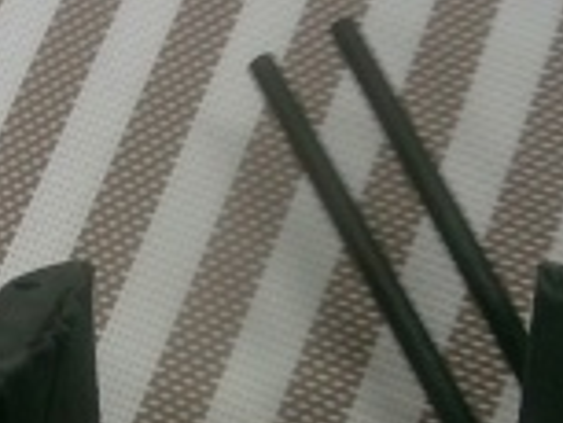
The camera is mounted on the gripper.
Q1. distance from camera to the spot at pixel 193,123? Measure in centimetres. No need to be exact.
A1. 15 centimetres

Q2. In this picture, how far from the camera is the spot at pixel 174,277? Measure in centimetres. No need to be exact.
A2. 14 centimetres

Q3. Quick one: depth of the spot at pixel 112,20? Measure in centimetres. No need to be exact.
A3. 16 centimetres

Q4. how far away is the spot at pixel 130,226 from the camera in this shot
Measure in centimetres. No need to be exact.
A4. 15 centimetres

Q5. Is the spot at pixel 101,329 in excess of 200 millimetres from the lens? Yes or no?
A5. No

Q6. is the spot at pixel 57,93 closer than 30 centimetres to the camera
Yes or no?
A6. Yes

